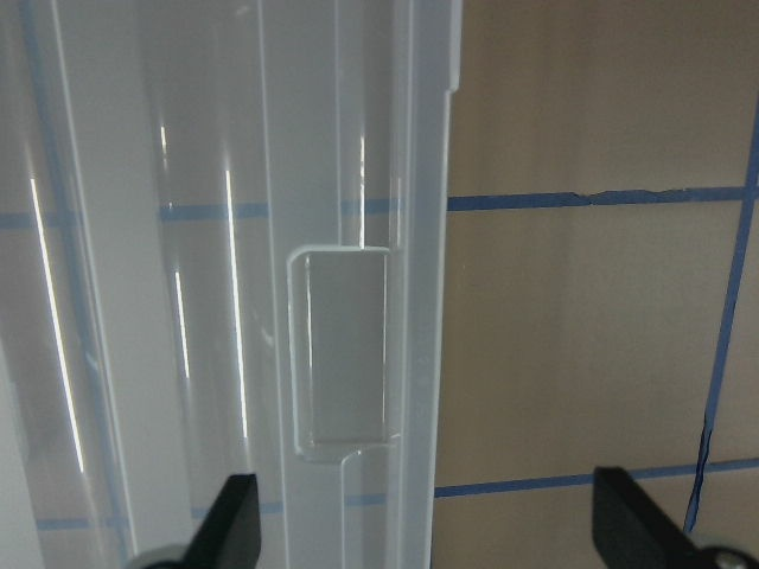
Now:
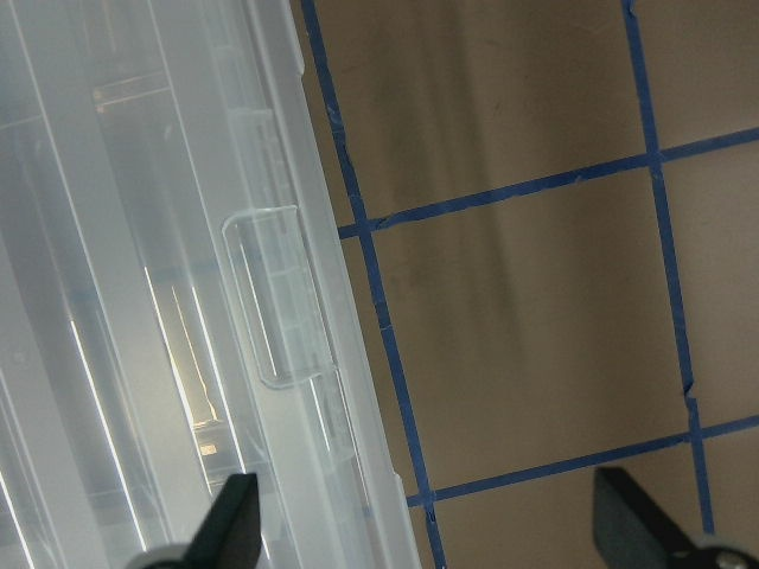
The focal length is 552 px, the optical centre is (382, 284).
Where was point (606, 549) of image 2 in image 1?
on the gripper
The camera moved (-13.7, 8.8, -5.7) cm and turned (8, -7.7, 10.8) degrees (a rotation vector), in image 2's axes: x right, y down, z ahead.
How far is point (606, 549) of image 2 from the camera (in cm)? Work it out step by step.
Match in image 1: it moves with the camera, so can't triangulate
Depth by eye ≈ 13.7 cm
